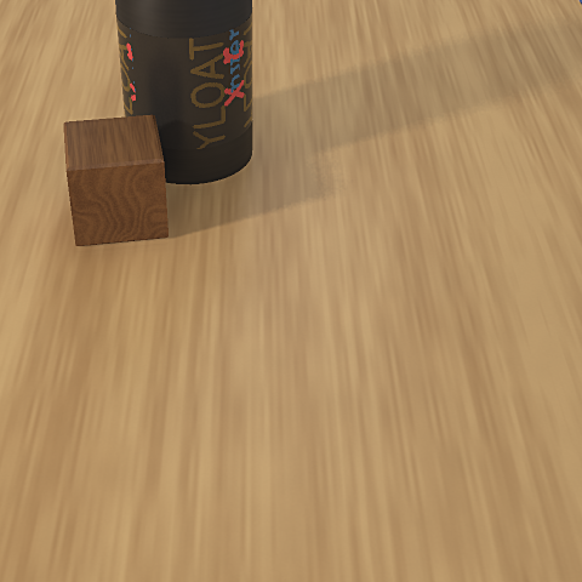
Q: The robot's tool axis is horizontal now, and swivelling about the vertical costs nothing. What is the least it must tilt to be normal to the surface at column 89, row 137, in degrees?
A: 90
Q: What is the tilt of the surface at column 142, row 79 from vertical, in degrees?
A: 0
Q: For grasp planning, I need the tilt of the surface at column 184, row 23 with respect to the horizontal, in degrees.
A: 90
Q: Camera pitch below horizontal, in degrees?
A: 38
